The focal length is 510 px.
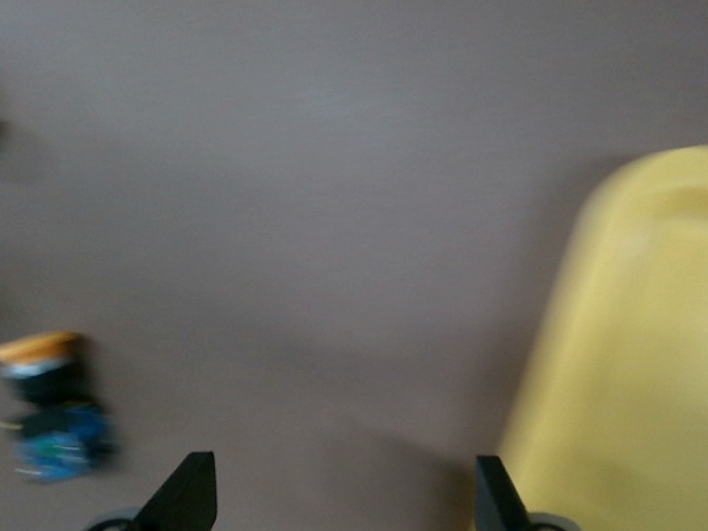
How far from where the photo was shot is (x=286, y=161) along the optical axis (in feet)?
0.854

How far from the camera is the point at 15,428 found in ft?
0.927

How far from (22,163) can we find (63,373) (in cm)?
12.6

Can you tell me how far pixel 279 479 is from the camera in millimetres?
270

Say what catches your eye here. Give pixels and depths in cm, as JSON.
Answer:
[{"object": "yellow tray", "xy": [679, 363], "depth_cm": 21.1}]

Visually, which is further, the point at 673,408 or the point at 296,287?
the point at 296,287

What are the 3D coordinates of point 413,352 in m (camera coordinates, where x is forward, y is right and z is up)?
(0.246, 0.029, -0.042)

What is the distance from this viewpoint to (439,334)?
0.793 feet

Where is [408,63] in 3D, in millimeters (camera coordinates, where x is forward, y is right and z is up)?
(240, 26, 95)

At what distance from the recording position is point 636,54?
21.2 cm

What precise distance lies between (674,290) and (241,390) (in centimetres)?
21.6

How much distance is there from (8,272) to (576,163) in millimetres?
324

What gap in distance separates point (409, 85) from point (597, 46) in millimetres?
83

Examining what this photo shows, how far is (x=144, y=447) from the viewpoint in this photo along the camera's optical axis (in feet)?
0.964

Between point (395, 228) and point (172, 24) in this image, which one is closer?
point (395, 228)

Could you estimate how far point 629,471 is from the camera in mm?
219

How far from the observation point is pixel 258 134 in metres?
0.264

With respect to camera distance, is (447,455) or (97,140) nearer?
(447,455)
